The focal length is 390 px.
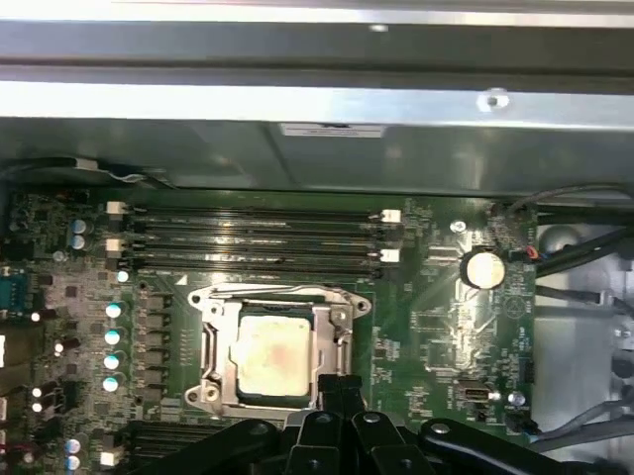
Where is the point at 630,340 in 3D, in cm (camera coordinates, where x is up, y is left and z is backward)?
(-5.7, -18.2, -22.3)

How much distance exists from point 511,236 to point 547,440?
103mm

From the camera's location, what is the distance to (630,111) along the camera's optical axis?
72mm

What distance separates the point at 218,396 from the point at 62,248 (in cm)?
12.5

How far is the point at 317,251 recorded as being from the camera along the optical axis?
0.219m

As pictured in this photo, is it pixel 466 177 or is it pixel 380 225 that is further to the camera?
pixel 380 225

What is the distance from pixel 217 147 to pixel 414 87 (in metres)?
0.087

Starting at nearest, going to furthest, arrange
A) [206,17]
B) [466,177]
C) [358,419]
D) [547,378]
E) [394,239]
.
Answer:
[206,17], [358,419], [466,177], [394,239], [547,378]

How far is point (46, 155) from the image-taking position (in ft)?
0.558

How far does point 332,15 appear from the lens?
71mm

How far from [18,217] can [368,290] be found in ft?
0.678

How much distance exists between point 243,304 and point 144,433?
9.3 cm

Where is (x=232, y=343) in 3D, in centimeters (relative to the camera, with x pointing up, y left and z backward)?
(-5.6, 4.5, -21.6)

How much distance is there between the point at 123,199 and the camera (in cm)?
22.5

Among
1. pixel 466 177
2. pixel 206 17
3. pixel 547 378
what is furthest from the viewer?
pixel 547 378

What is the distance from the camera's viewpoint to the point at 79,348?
0.741ft

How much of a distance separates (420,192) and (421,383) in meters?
0.106

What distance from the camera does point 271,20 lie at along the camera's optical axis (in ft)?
0.231

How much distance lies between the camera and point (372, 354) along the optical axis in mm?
219

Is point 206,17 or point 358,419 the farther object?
point 358,419

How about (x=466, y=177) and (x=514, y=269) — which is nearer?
(x=466, y=177)

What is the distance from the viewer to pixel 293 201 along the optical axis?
0.222 metres

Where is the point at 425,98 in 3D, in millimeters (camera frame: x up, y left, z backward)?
(27, -21, -73)
